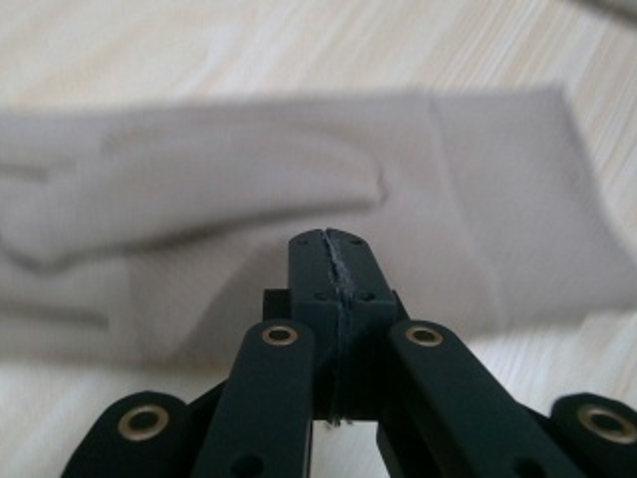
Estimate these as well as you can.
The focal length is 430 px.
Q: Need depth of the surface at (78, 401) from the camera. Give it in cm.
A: 11 cm
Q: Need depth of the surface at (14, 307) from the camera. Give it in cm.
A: 11 cm
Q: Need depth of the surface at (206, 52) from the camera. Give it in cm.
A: 16 cm
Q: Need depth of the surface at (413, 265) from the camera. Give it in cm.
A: 12 cm
